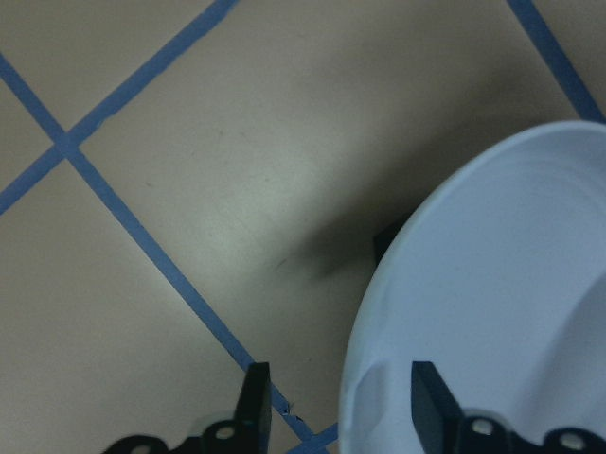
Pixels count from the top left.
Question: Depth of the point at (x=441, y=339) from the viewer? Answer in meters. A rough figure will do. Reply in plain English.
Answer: The distance from the camera to the point at (x=441, y=339) is 0.20 m.

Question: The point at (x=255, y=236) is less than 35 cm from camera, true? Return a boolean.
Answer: true

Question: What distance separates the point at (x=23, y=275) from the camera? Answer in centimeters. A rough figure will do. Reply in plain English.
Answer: The camera sees the point at (x=23, y=275) at a depth of 27 cm.

